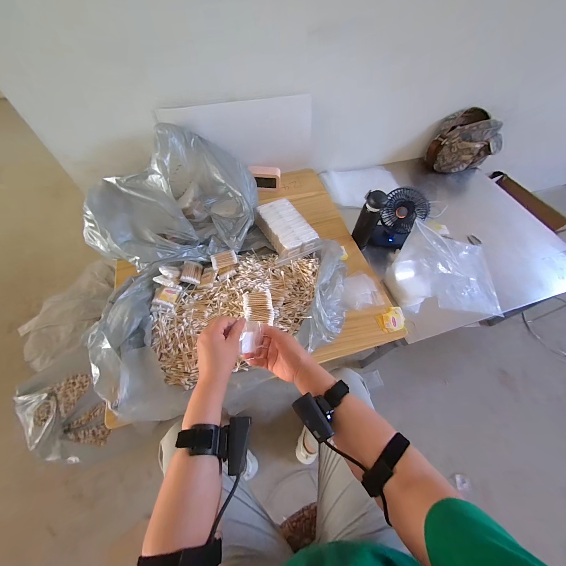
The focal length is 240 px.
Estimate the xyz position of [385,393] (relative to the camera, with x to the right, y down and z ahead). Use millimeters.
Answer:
(506, 546, 1180)

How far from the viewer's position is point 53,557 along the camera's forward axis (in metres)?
0.79

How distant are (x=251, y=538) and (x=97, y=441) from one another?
29.80 inches

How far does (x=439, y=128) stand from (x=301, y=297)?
1.09 m

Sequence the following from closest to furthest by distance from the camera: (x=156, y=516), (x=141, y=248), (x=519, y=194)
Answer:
1. (x=156, y=516)
2. (x=141, y=248)
3. (x=519, y=194)

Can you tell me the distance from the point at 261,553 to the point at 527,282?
1.37m

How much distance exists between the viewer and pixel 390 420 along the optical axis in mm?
1136

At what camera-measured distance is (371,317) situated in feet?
2.27

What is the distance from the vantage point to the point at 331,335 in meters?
0.61

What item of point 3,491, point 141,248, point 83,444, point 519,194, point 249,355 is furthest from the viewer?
point 519,194

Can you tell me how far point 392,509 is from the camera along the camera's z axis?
319mm

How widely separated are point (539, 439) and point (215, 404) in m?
1.50

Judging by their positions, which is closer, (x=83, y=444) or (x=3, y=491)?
(x=83, y=444)

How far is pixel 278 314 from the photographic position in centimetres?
64.6

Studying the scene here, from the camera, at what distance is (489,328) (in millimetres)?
1275

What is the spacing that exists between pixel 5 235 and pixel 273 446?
206.6cm

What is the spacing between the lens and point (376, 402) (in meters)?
1.18

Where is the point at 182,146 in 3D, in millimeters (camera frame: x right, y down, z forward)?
(-305, -416, 728)

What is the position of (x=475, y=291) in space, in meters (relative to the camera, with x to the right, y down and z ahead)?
(0.644, 0.027, 0.804)

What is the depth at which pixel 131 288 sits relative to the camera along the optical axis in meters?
0.66

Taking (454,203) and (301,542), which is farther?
(454,203)

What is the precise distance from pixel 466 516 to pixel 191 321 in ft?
1.99

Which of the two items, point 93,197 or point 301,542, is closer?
point 301,542
